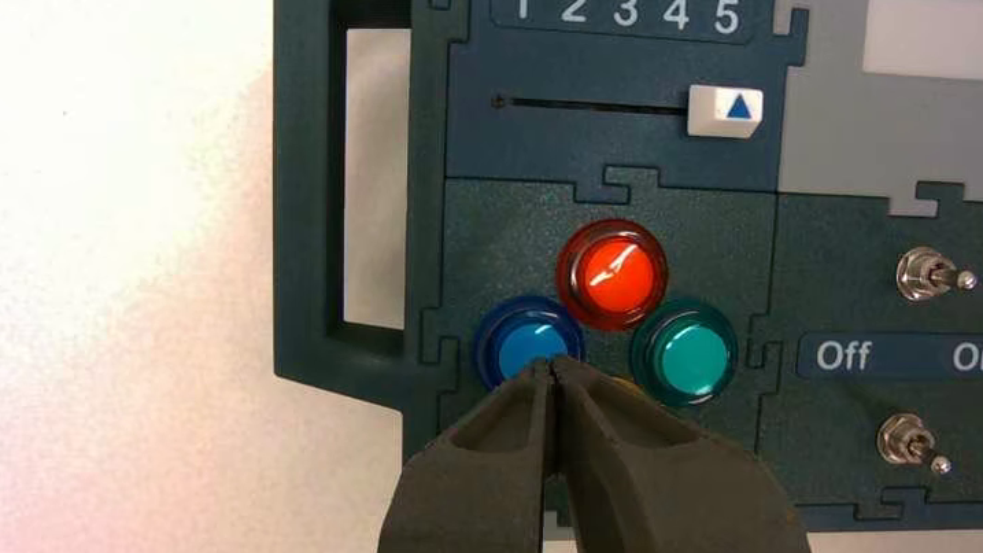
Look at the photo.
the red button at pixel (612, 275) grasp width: 3.3 centimetres.
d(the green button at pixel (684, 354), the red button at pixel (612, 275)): 3.2 centimetres.
